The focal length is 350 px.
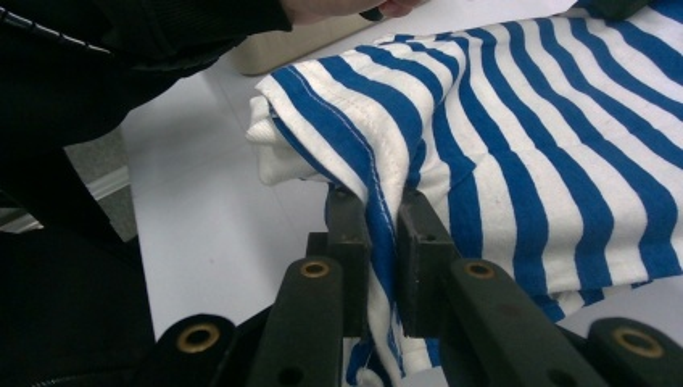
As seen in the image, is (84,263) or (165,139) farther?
(165,139)

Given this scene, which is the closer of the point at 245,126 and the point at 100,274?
the point at 100,274

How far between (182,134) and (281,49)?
12.5cm

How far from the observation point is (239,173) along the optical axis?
0.287 meters

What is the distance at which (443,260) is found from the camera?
7.4 cm

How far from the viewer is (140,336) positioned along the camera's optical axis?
9.17 inches

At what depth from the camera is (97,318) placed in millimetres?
237

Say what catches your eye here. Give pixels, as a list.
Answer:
- striped cloth [517,136]

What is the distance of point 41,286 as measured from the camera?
0.816 ft

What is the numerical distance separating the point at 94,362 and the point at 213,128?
20.0 cm

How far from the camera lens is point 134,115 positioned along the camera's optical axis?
354 mm

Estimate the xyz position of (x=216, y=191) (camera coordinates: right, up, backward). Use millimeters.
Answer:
(-100, 1, -281)

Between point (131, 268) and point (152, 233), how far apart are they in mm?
39

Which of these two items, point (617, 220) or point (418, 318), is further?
point (617, 220)

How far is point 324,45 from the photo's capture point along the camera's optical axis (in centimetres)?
36.2

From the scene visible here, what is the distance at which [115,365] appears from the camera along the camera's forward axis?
21.7 cm

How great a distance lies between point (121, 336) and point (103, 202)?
1.194 metres

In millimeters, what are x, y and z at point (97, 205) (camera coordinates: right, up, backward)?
(-318, -17, -454)
